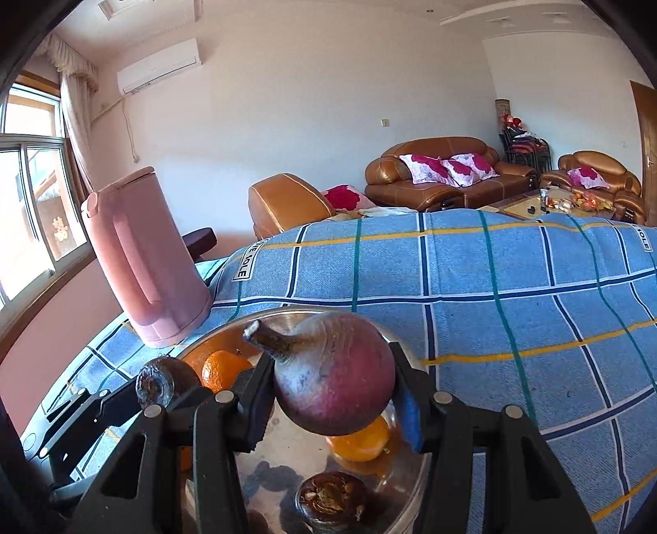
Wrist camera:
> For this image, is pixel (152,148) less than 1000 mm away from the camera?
No
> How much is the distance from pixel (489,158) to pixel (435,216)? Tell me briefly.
Just about 3343 mm.
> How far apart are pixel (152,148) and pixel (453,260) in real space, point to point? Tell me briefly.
2505 mm or so.
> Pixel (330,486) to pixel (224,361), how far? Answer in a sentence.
It comes to 125 mm.
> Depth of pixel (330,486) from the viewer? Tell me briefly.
Roughly 105 mm.
